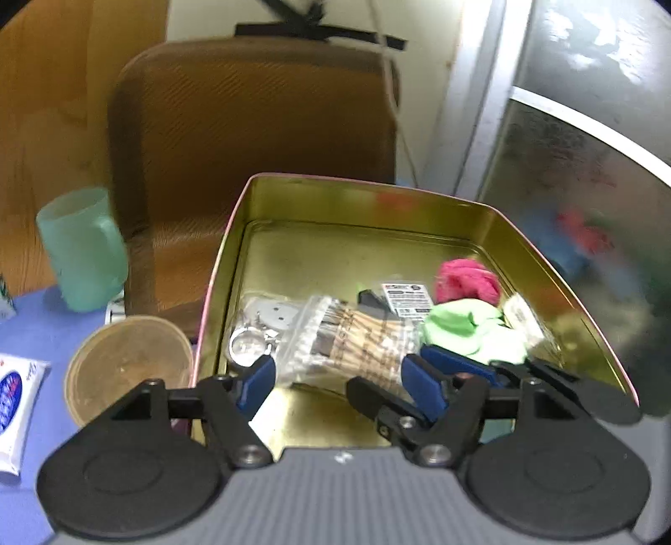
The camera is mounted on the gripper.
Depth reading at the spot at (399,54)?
~34.3 centimeters.
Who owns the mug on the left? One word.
Unknown
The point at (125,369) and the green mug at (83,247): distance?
~14.8 centimeters.
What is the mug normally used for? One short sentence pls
It's used for holding drinks.
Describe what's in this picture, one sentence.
A black and grey gripper with blue parts is in front of an open gold-coloured tin holding pink and green cloths and small plastic bags, with a green mug, a round tub and a brown chair nearby.
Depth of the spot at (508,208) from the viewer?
~44.2 centimeters.
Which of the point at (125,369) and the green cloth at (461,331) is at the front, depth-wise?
The point at (125,369).
